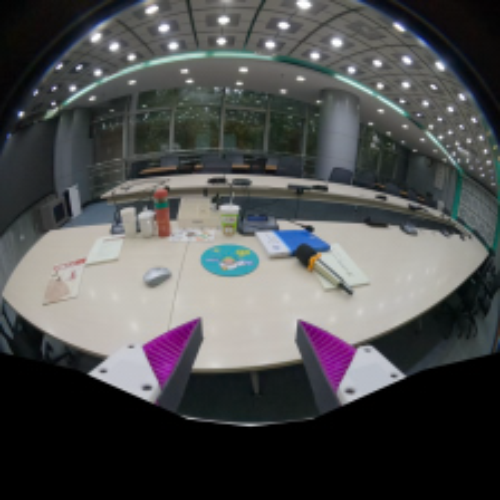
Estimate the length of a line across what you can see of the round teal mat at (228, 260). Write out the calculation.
Physical span ≈ 21.1 cm
Edges: (202, 260), (257, 260)
Span in pixels = 257 - 202 = 55 px
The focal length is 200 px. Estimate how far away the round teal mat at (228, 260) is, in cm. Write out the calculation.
Depth = focal length * physical span / span in pixels = 200 * 21.1 / 55 = 76.7 cm
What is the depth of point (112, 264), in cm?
63.4
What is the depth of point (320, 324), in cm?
47.8
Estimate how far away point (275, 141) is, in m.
5.200
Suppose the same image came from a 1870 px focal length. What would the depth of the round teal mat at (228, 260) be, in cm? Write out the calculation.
Depth = focal length * physical span / span in pixels = 1870 * 21.1 / 55 = 717.4 cm
